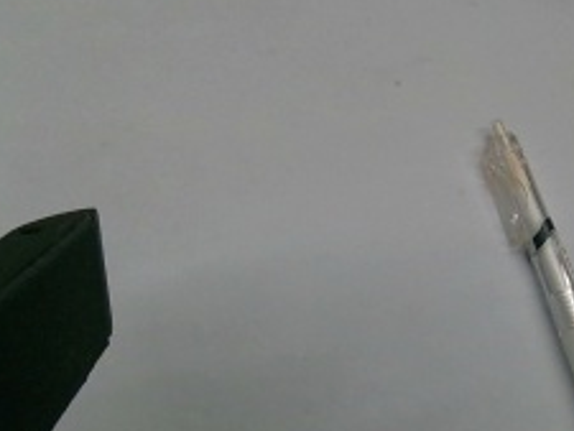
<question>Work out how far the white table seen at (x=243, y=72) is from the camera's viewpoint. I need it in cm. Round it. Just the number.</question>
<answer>24</answer>
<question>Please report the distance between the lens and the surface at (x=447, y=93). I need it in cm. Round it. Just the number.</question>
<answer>24</answer>
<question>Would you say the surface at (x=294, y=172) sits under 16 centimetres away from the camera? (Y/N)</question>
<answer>N</answer>
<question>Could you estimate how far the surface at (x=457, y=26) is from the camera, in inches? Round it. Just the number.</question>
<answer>11</answer>
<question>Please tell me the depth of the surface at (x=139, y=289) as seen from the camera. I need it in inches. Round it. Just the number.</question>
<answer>7</answer>
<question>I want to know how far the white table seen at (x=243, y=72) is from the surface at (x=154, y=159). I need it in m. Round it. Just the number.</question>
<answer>0.06</answer>
